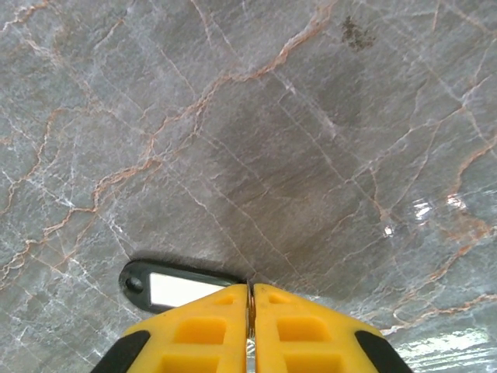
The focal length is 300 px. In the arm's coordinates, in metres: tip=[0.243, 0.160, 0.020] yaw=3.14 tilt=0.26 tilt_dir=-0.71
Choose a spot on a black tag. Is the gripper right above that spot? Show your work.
Black tag: at (172, 287)
Where the gripper would land: (257, 284)
Error right in the picture ≈ -0.029 m
Error up in the picture ≈ -0.003 m
Picture right, in the arm's axes = (cos(yaw), sin(yaw)) = (cos(3.14), sin(3.14)) = (-1.000, 0.002)
Picture up, in the arm's axes = (-sin(yaw), cos(yaw)) = (-0.002, -1.000)
Move = error right × picture right + error up × picture up = -0.029 × (-1.000, 0.002) + (-0.003) × (-0.002, -1.000) = (0.029, 0.003) m
Goal = tip + move = (0.243, 0.160) + (0.029, 0.003) = (0.272, 0.163) m
Distance to move = √(0.029² + 0.003²) = 0.029 m
Lined up (within 0.02 m)? 0.029 ≥ 0.02, so no
